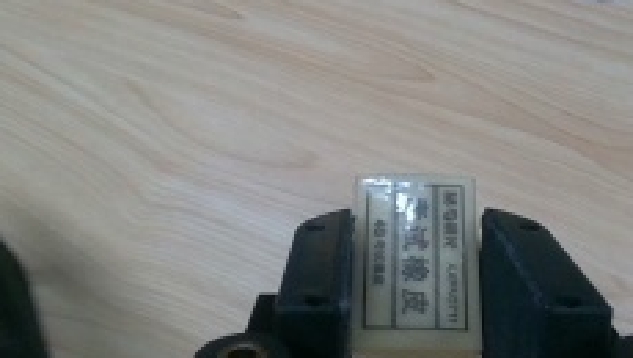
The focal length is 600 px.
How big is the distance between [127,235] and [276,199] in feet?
0.191

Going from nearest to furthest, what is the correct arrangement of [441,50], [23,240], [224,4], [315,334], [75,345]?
[315,334] → [75,345] → [23,240] → [441,50] → [224,4]

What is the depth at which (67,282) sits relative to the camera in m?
0.224

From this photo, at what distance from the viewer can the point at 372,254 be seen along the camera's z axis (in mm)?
111

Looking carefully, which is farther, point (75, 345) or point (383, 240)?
point (75, 345)

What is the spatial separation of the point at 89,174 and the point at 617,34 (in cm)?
23.9

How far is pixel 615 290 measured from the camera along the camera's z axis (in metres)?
0.199

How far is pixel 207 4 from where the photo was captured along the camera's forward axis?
306mm

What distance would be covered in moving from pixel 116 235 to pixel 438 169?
12.7 centimetres

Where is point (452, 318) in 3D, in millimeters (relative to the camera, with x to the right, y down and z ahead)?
(23, 24, 100)

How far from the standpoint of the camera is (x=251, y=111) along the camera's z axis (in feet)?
0.864

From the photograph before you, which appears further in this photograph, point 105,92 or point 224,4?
point 224,4

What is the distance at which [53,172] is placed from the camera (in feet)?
0.836

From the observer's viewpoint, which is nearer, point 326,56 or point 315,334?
point 315,334

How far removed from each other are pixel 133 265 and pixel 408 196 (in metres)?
0.138

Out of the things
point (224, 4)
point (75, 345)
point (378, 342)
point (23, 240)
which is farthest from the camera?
point (224, 4)

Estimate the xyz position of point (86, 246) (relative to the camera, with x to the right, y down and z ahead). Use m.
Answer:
(-0.087, 0.026, 0.232)

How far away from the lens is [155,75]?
0.281 m

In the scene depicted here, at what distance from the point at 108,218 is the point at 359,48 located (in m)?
0.132

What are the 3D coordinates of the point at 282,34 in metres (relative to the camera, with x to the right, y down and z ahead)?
(-0.015, -0.067, 0.289)

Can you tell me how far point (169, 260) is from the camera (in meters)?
0.225

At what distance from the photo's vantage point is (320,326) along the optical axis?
7.6cm

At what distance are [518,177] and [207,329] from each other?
5.12 inches
